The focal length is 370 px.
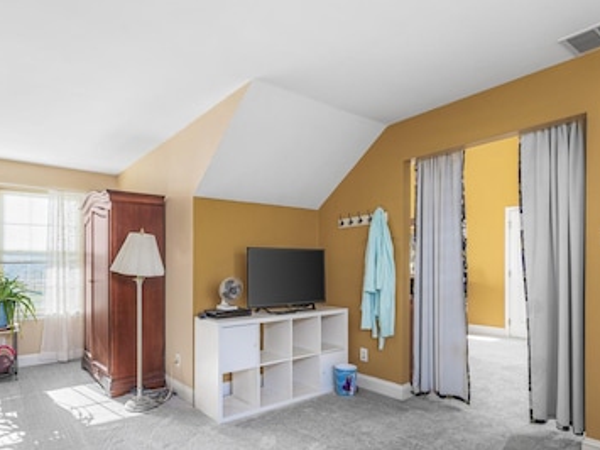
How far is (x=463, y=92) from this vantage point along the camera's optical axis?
3.40 metres

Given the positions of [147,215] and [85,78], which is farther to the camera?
[147,215]

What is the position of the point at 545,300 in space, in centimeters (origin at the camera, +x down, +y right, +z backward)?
(60, 172, -307)

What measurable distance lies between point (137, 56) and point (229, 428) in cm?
269

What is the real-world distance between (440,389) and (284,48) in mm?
3092

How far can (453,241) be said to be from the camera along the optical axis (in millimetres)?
3617

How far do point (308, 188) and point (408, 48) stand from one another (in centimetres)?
170

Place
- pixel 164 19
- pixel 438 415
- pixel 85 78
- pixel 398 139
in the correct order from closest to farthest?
pixel 164 19
pixel 85 78
pixel 438 415
pixel 398 139

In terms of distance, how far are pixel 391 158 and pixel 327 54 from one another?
1524 mm

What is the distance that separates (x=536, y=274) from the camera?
3111 mm

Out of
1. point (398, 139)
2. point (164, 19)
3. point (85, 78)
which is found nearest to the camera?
point (164, 19)

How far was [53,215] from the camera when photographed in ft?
13.8

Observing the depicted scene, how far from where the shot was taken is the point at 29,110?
9.53 ft

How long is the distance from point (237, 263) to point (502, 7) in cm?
254

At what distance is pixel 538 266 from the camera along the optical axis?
3109 mm

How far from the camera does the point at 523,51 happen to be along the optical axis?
2852 millimetres

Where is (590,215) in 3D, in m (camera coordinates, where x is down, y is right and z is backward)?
(-0.01, 1.80, -2.84)

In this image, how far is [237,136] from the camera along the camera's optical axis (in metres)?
3.11

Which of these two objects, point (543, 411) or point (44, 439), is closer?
point (44, 439)

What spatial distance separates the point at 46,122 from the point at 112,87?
1014mm

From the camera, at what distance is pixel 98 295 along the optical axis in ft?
11.8

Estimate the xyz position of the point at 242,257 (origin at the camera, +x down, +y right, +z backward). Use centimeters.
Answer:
(35, -62, -363)
